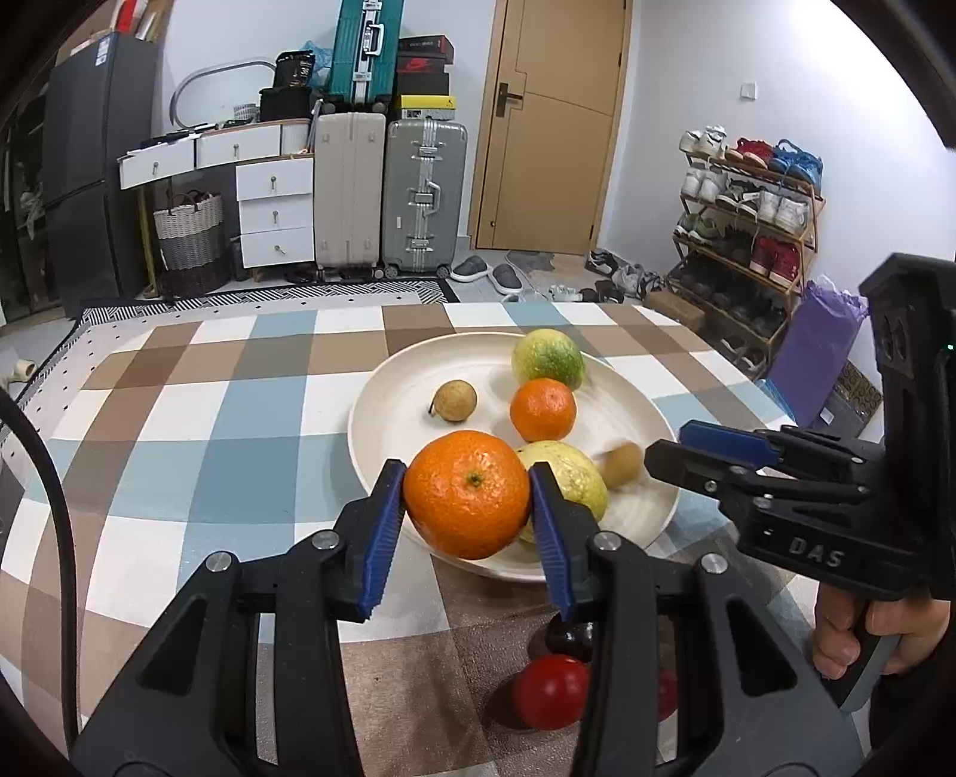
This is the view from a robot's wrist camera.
Which way, left or right, should the plate located at (389, 422) be dragged across the image to reach the big yellow-green fruit located at (579, 479)?
Answer: Right
Getting the red tomato located at (552, 684) to the plate located at (389, 422) means moving it which way on screen, right or left?
Answer: Left
When the plate located at (389, 422) is the comparison point, does the red tomato located at (552, 684) sit closer to the camera or farther from it?
Answer: Closer
